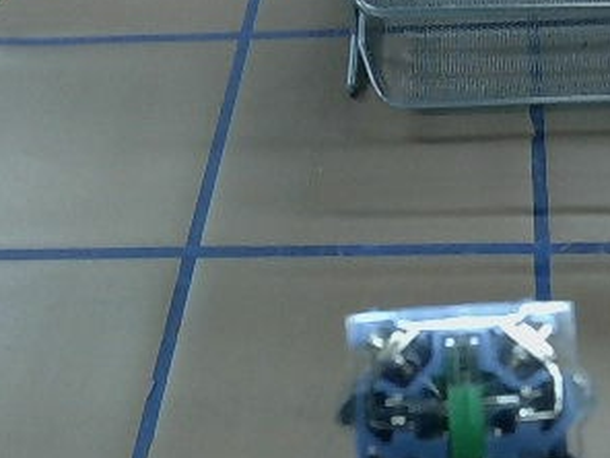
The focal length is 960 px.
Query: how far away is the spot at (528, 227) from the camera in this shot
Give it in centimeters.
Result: Close to 63.6cm.
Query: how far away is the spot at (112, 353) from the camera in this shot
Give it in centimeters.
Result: Close to 61.8cm.
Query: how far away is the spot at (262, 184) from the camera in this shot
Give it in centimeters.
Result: Close to 70.0cm.
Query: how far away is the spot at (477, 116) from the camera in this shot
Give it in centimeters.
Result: Close to 71.7cm.
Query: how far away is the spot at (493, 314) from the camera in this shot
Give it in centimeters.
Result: Close to 13.4cm.
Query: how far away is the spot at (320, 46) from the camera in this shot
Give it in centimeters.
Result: Close to 79.9cm.
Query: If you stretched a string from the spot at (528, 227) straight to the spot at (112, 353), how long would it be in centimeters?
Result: Best guess: 28.5cm.
